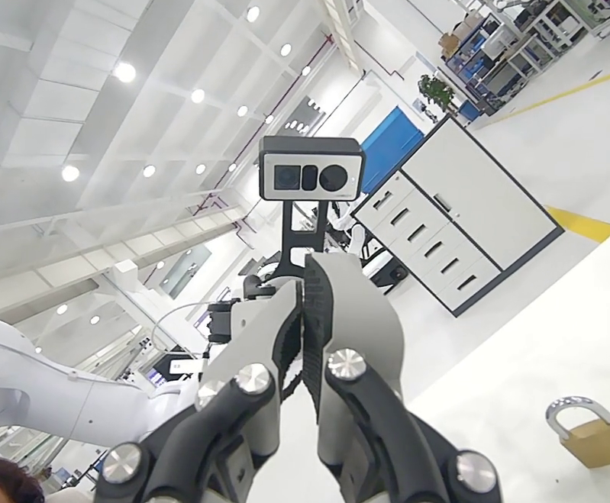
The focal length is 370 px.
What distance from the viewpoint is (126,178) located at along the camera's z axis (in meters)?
4.909

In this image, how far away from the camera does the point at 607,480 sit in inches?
9.32

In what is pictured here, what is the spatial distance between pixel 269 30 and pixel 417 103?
2.600 m

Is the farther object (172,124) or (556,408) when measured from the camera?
(172,124)

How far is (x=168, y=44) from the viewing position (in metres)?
3.999

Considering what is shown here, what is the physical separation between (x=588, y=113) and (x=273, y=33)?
421.9 centimetres

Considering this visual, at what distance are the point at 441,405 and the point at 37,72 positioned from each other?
3.979m

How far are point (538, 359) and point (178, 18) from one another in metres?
4.603

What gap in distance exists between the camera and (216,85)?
5239 millimetres

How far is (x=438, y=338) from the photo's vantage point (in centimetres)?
240.3

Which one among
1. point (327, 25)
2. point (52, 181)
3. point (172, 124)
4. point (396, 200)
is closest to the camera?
point (396, 200)

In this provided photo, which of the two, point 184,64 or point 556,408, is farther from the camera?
point 184,64

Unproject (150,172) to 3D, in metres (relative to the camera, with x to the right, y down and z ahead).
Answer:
(-2.221, -1.160, 5.191)

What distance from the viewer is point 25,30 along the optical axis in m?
2.884

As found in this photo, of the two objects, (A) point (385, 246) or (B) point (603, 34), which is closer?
(A) point (385, 246)

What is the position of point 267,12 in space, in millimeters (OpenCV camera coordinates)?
(-500, -3302, 5120)

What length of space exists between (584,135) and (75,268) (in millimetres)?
5729

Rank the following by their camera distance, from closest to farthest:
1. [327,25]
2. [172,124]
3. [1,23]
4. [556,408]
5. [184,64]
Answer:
[556,408]
[1,23]
[184,64]
[172,124]
[327,25]

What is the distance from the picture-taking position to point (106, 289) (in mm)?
5060

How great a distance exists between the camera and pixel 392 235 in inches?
91.55

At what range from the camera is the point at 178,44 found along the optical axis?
4.218m

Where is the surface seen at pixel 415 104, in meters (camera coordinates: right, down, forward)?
(1.823, -2.401, 6.206)

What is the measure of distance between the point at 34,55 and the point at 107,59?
26.09 inches
